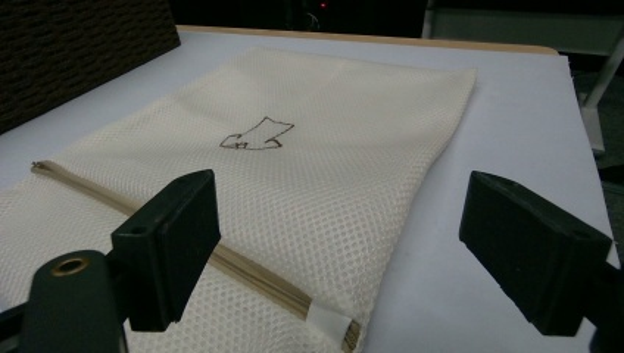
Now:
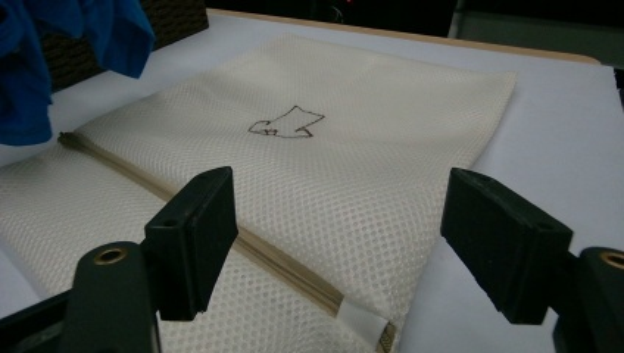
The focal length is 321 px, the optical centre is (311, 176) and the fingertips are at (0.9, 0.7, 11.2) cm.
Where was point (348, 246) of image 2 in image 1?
[312, 251]
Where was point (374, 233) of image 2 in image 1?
[337, 236]
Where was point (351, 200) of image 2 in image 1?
[314, 206]
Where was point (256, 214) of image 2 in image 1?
[226, 227]
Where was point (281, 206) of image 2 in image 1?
[249, 218]
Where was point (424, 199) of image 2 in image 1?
[385, 199]
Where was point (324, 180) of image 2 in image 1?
[290, 188]
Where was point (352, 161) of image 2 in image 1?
[319, 167]
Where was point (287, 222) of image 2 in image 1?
[255, 233]
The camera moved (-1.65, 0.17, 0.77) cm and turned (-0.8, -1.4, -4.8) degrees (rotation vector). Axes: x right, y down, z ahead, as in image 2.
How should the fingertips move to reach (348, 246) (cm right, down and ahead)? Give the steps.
Same point in image 1: (312, 251)
Lens distortion: small
Corrected for the turn = (312, 251) rotated by (0.8, 1.4, 4.8) degrees = (314, 246)
Shift in x = 314 − 348 = -34 px
Pixels from centre = 314 − 311 = 3 px
Depth = (focal length × move right − pixels from centre × move ahead) / shift = (321 × (-1.65) − 3 × 0.77) / (-34) = (-529.65 − 2.31) / (-34) = -531.96 / (-34) = 15.6 cm
Right of the camera = (x − centre x) × depth / focal length = (348 − 311) × 15.6 / 321 = 1.8 cm
Down from the camera = (y − centre y) × depth / focal length = (246 − 176) × 15.6 / 321 = 3.4 cm
Offset = (right, down, depth) − fingertips = (1.8, 3.4, 15.6) − (0.9, 0.7, 11.2) = (0.9, 2.7, 4.4) cm
Between the fingers? no
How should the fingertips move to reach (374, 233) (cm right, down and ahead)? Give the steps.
Same point in image 1: (337, 236)
Lens distortion: small
Corrected for the turn = (337, 236) rotated by (0.8, 1.4, 4.8) degrees = (340, 234)
Shift in x = 340 − 374 = -34 px
Pixels from centre = 340 − 311 = 29 px
Depth = (focal length × move right − pixels from centre × move ahead) / shift = (321 × (-1.65) − 29 × 0.77) / (-34) = (-529.65 − 22.33) / (-34) = -551.98 / (-34) = 16.2 cm
Right of the camera = (x − centre x) × depth / focal length = (374 − 311) × 16.2 / 321 = 3.2 cm
Down from the camera = (y − centre y) × depth / focal length = (233 − 176) × 16.2 / 321 = 2.9 cm
Offset = (right, down, depth) − fingertips = (3.2, 2.9, 16.2) − (0.9, 0.7, 11.2) = (2.3, 2.2, 5.0) cm
Between the fingers? no
